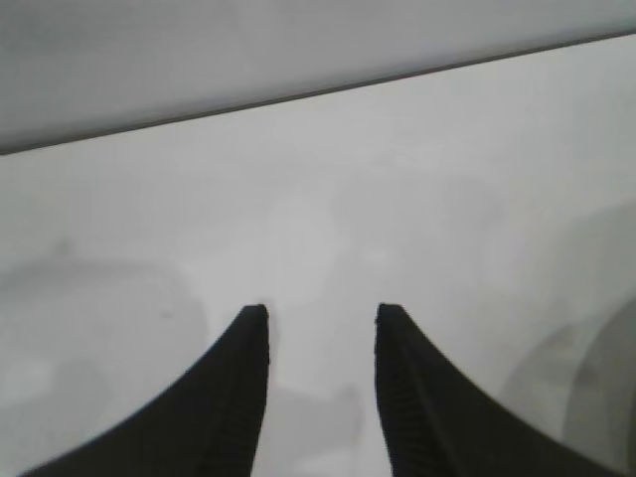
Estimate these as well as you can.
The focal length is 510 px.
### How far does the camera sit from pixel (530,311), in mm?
Looks like 278 mm.

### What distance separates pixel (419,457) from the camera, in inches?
Estimated at 3.2 in.

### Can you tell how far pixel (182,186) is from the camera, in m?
Roughly 0.253 m from the viewpoint.

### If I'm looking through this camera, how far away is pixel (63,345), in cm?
Looks like 22.4 cm.

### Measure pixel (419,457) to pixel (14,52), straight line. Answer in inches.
It's about 7.9 in.

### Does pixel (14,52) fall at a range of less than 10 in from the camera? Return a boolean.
True

